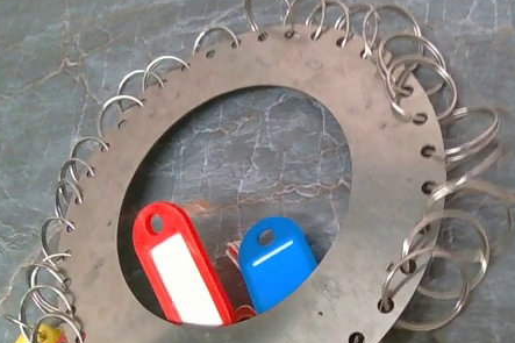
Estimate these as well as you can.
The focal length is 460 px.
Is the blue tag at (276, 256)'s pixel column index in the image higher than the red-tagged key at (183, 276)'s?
yes
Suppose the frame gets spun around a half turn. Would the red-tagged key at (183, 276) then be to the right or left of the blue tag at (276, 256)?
right
